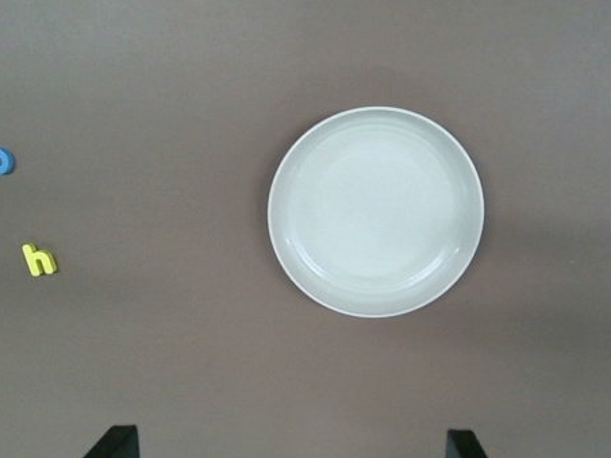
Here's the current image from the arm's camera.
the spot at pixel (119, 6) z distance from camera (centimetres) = 47.6
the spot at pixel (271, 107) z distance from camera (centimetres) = 48.8
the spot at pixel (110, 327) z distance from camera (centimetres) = 55.6
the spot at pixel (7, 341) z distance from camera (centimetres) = 56.9
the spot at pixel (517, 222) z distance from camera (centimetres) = 49.5
